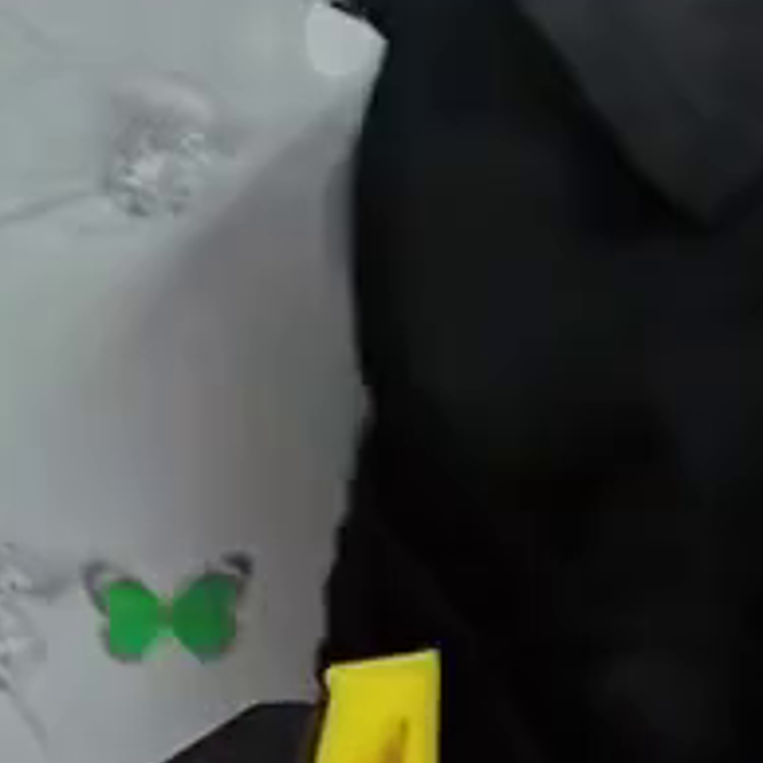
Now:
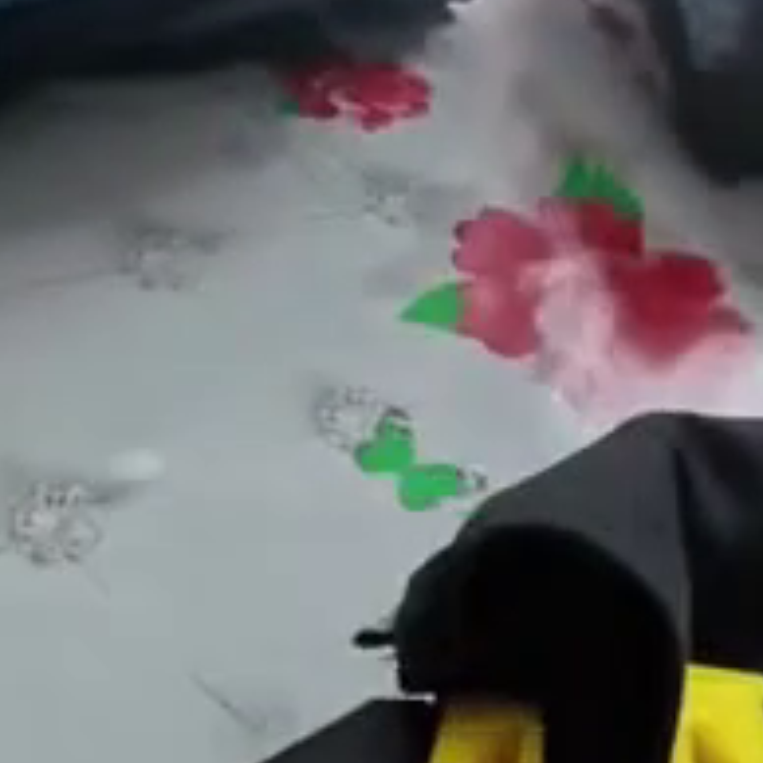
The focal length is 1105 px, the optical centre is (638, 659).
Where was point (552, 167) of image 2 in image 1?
out of view
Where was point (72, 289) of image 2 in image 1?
out of view
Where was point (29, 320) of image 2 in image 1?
out of view
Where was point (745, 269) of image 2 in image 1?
out of view
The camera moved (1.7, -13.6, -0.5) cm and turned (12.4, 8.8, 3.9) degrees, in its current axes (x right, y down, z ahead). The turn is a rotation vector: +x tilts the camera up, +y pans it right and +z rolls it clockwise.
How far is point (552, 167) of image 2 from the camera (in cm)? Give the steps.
Same point in image 1: out of view, so can't triangulate
Depth by eye ≈ 50.2 cm
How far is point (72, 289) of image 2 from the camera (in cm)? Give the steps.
Same point in image 1: out of view, so can't triangulate
Depth by eye ≈ 37.3 cm
